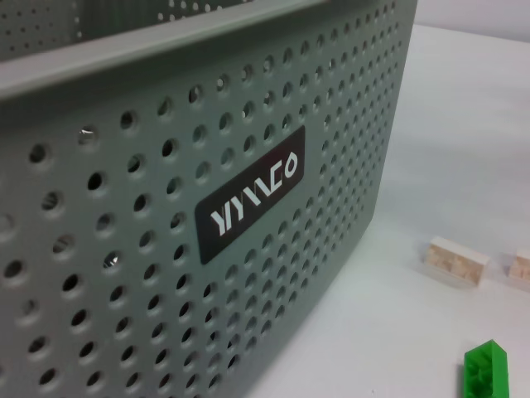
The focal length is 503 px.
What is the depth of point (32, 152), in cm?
9.2
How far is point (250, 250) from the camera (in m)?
0.165
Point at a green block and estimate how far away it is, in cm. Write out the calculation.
Pixel: (485, 373)
Opposite edges: (465, 369), (507, 369)
Apparent span = 507 - 465 = 42 px
Physical span: about 1.7 cm
Distance from the camera = focal length * physical span / apparent span = 503 * 1.7 / 42 = 20.4 cm
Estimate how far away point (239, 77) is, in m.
0.130
